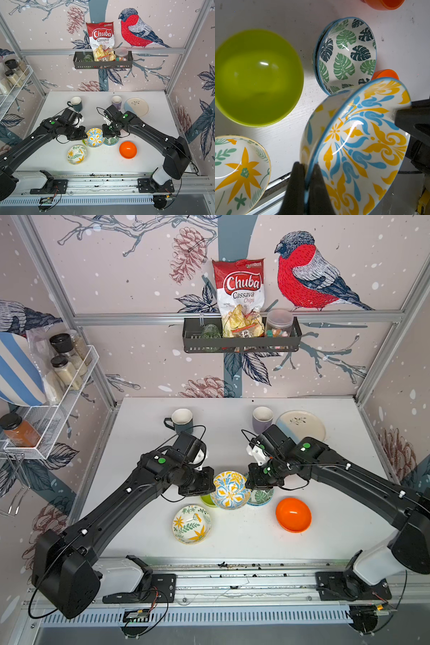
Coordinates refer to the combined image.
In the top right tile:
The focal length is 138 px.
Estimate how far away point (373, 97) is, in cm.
13.6
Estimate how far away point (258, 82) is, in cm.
21.0
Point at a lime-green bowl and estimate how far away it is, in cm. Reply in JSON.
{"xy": [255, 77], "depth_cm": 20.6}
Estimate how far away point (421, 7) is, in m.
0.40
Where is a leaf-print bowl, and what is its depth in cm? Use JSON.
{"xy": [346, 55], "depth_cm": 25.0}
